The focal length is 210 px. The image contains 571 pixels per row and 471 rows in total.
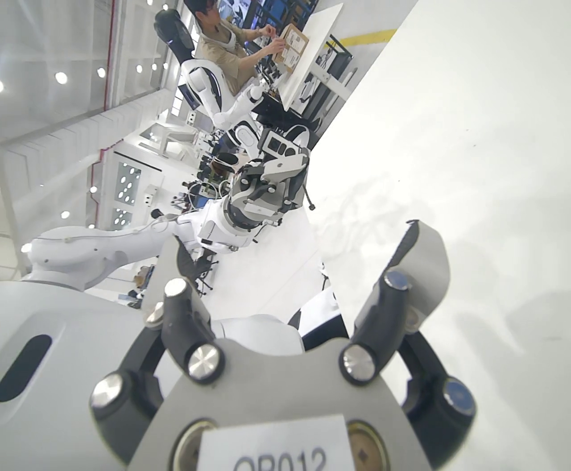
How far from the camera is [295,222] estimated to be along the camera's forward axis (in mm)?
1957

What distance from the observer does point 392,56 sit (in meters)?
0.42

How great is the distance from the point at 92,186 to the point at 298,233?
546.2 centimetres

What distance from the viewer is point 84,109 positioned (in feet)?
12.70

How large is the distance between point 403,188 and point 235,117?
139.5 centimetres

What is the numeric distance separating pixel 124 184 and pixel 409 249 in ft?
20.38

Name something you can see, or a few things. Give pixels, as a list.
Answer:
- zip tie [307,198]

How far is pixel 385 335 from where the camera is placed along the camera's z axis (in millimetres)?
61

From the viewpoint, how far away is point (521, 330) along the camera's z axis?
6.37 inches

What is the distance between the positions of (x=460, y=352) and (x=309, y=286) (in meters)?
1.34

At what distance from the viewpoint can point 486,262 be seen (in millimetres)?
195

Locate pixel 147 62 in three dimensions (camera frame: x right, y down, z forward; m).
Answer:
(-3.292, -3.756, 4.599)

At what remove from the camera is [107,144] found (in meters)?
4.23

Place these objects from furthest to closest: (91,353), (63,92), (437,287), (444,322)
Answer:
(63,92), (91,353), (444,322), (437,287)

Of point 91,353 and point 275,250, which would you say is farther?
point 275,250

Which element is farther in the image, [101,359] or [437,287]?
[101,359]

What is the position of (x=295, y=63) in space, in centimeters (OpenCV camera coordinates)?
(4.5, -115.8, 144.3)

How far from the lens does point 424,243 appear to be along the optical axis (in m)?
0.08
